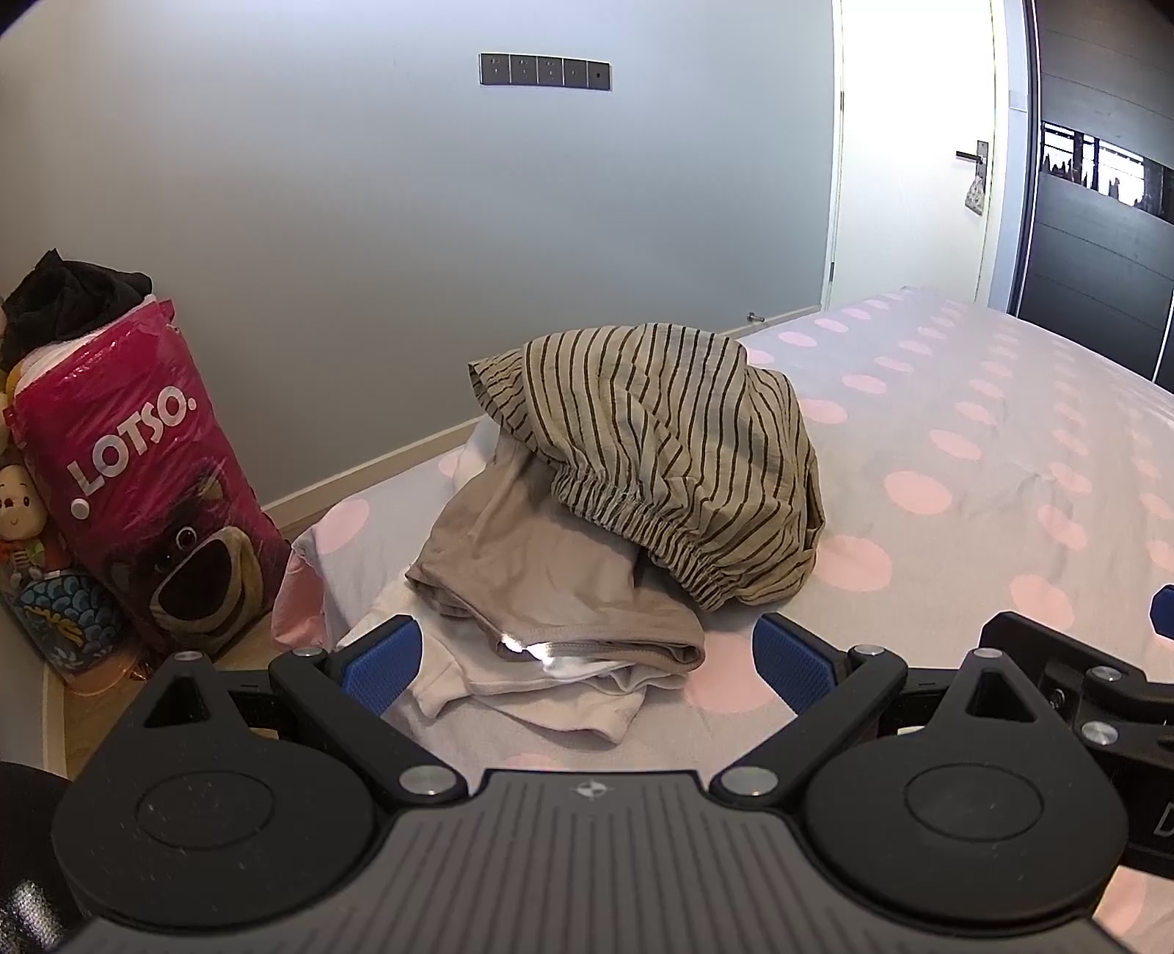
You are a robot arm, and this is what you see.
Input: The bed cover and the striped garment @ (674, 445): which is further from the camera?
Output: It would be the bed cover.
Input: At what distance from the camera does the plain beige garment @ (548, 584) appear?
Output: 31.8 cm, roughly.
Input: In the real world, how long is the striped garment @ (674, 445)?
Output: Estimated 25.2 cm.
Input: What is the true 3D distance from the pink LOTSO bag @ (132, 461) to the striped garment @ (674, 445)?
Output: Close to 85.8 cm.
